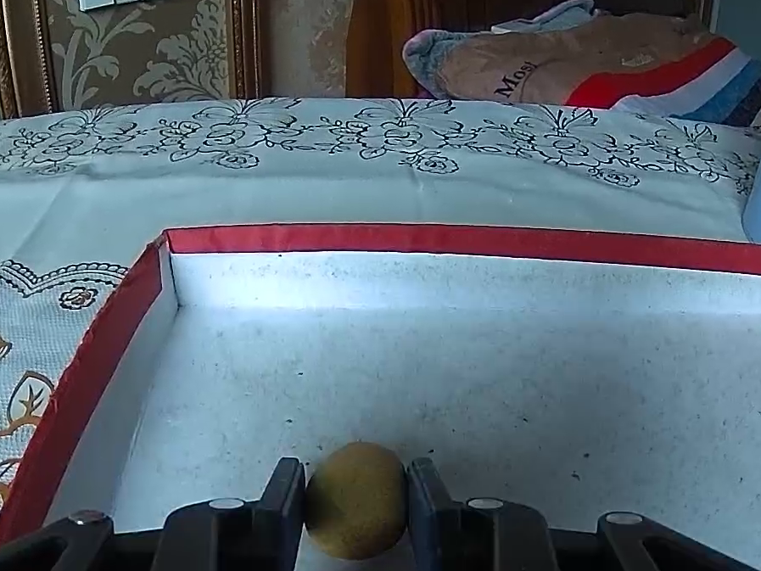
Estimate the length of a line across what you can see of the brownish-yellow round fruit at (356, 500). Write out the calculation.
True size ≈ 2.9 cm
Edges: (356, 441), (356, 560)
Size in pixels = 560 − 441 = 119 px
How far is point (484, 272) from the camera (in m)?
0.24
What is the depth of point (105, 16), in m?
0.72
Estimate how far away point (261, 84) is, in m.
0.95
